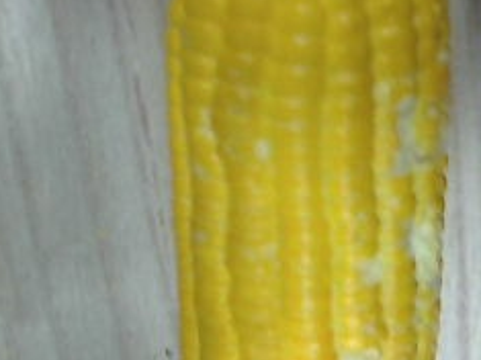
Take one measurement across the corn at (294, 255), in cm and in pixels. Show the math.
True size ~ 3.8 cm
Edge pixels: (179, 255), (441, 255)
Apparent size = 441 - 179 = 262 px
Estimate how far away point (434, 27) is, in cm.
13.2
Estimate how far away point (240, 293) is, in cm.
13.7
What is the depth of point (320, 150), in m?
0.128
